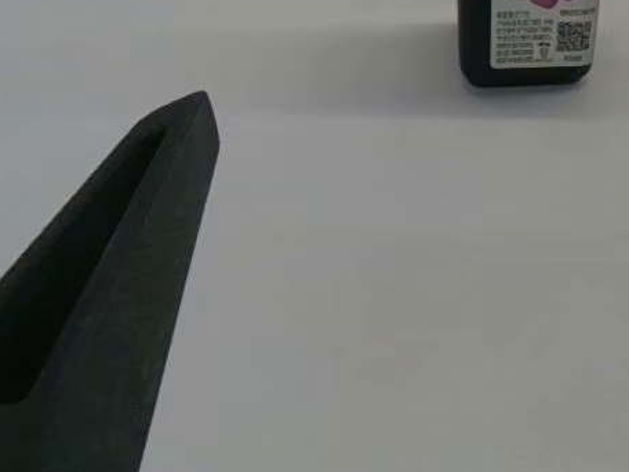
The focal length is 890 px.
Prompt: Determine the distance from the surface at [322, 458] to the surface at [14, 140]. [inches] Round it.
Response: 6 in

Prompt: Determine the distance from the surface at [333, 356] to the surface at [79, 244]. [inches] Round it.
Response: 5 in

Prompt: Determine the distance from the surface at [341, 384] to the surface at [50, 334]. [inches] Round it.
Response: 5 in

